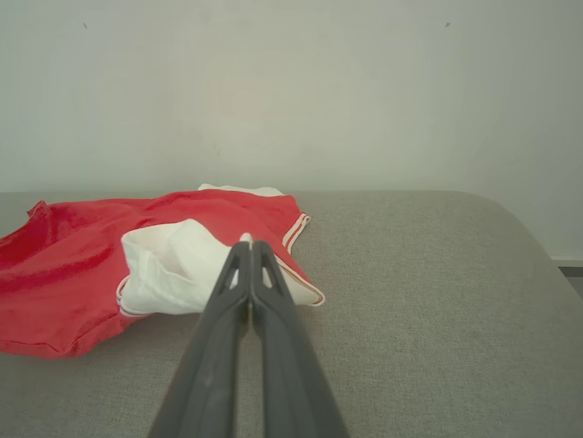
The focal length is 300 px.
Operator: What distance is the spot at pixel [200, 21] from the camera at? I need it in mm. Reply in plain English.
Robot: From where the picture was taken, the spot at pixel [200, 21] is about 476 millimetres away.
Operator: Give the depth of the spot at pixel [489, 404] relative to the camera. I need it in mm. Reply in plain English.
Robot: From the viewpoint of this photo, the spot at pixel [489, 404] is 242 millimetres away.
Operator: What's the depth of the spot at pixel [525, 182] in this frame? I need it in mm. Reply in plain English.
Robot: The spot at pixel [525, 182] lies at roughly 599 millimetres from the camera.
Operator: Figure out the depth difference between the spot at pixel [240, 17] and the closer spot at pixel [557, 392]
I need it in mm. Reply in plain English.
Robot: Compared with the spot at pixel [557, 392], the spot at pixel [240, 17] is farther from the lens by 220 millimetres.
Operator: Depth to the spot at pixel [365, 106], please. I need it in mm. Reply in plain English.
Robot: The camera sees the spot at pixel [365, 106] at a depth of 541 millimetres.
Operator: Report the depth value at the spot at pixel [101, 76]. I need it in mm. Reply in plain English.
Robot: From where the picture was taken, the spot at pixel [101, 76] is about 528 millimetres away.
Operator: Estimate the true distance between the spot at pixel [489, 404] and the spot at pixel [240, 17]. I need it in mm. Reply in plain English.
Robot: The distance from the spot at pixel [489, 404] to the spot at pixel [240, 17] is 571 millimetres.
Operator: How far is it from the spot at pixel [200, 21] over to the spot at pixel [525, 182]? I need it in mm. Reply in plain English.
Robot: Measured in 3D, the distance from the spot at pixel [200, 21] to the spot at pixel [525, 182] is 645 millimetres.
